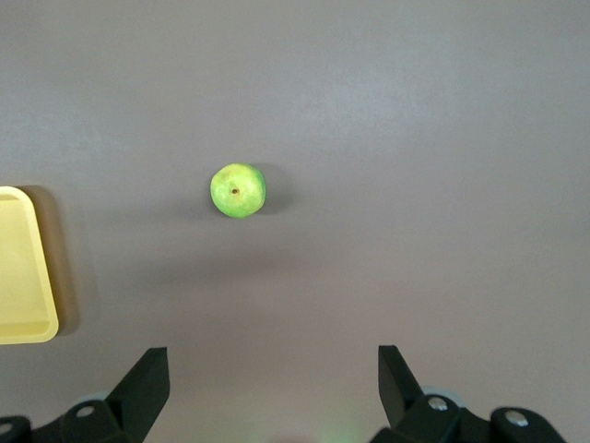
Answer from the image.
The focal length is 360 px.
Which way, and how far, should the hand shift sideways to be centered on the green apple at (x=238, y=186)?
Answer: 6.8 cm to the left
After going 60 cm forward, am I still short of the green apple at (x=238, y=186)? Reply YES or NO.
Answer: NO
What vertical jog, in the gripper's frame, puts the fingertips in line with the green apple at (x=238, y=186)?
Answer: 7.1 cm up
